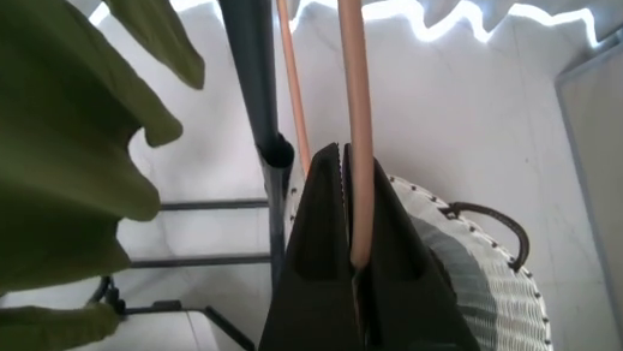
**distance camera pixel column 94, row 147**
42.3 cm

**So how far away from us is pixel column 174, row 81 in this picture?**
111.6 cm

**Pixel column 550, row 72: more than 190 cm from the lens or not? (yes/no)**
no

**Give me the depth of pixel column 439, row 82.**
120.6 cm

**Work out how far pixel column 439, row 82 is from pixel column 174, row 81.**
80.3 cm

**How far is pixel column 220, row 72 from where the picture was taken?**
113.5 cm

